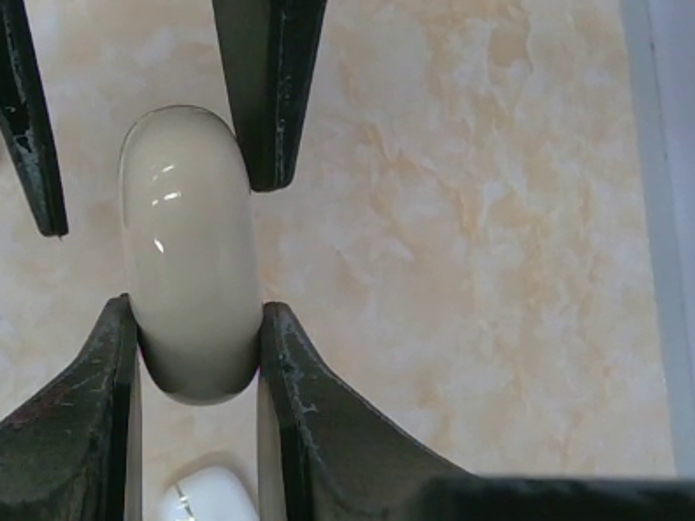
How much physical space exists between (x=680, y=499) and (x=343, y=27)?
409 mm

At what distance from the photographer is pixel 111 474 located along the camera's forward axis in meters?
0.085

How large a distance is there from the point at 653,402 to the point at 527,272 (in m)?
0.117

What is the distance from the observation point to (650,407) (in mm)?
498

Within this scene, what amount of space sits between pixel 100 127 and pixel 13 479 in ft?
1.098

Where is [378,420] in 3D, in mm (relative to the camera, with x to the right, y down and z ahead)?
(3, 19, 93)

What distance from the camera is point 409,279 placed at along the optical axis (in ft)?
1.439

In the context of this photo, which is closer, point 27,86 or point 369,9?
point 27,86

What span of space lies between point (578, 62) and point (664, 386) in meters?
0.205

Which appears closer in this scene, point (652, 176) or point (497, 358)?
point (497, 358)

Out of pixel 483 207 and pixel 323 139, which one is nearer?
pixel 323 139

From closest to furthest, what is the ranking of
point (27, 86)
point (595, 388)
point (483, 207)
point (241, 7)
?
1. point (27, 86)
2. point (241, 7)
3. point (483, 207)
4. point (595, 388)

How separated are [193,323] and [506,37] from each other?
38.2 centimetres

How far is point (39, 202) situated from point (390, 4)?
34.4cm

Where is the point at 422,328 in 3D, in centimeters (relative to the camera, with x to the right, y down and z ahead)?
(4.0, 3.8, 44.2)

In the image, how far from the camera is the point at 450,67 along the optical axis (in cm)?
44.5

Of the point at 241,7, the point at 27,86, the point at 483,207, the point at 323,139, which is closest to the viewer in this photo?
the point at 27,86

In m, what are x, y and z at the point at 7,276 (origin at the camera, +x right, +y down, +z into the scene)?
(-0.169, 0.008, 0.360)

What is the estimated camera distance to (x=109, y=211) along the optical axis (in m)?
0.377

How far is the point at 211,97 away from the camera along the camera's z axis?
1.294ft

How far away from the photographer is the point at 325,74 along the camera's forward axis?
418 mm

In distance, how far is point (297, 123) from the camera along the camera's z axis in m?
0.135

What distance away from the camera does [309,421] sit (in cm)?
9.1
